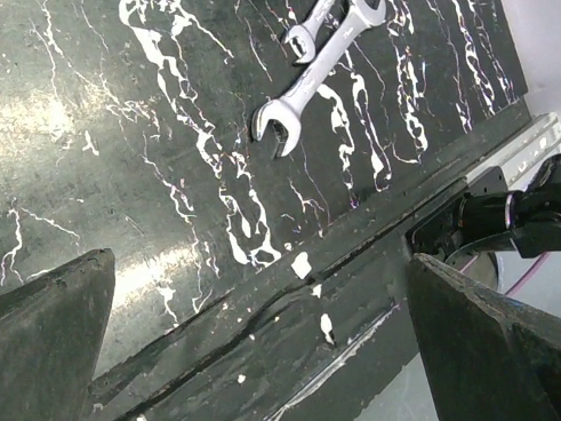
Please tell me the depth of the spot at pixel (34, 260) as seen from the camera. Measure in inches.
11.0 inches
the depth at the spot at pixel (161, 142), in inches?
13.2 inches
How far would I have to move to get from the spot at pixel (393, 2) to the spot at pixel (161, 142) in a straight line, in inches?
12.4 inches
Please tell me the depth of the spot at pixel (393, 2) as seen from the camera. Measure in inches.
20.2 inches
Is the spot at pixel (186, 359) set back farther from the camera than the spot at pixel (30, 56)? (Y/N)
Y
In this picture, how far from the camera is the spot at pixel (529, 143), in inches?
26.6 inches
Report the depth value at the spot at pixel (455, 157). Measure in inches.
22.1 inches
